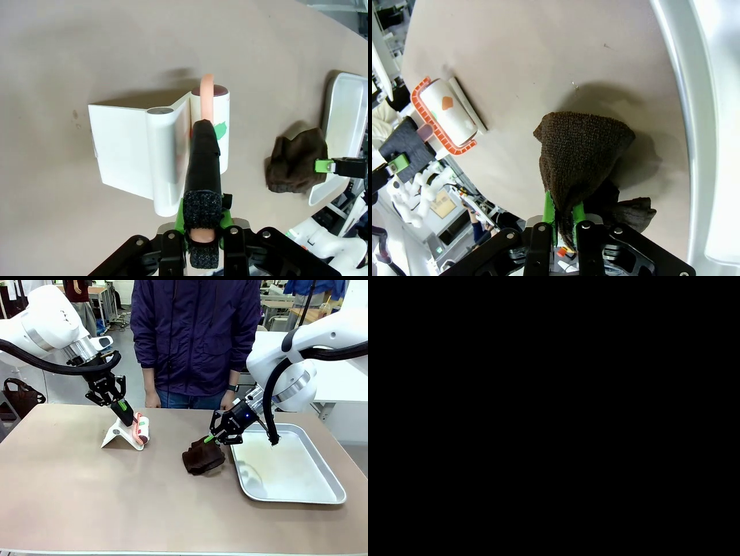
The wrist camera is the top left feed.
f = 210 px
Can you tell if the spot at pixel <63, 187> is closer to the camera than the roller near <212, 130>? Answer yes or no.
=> no
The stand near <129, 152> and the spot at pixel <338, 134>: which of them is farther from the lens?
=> the spot at pixel <338, 134>
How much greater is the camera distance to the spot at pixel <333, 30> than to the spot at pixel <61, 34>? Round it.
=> about 16 cm
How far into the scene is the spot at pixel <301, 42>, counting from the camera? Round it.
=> about 31 cm
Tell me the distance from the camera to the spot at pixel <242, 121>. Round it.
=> about 31 cm
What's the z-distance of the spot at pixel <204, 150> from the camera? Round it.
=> about 13 cm
